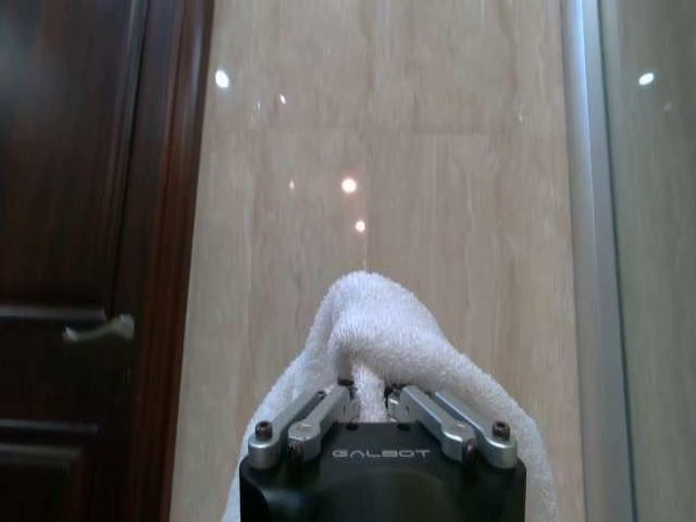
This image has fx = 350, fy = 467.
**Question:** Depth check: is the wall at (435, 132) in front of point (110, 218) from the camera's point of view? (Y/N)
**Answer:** Y

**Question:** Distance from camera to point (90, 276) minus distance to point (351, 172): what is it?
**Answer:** By about 119 millimeters.

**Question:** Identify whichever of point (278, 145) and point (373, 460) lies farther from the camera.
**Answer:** Point (278, 145) is more distant.

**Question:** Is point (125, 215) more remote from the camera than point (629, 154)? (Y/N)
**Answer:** Y

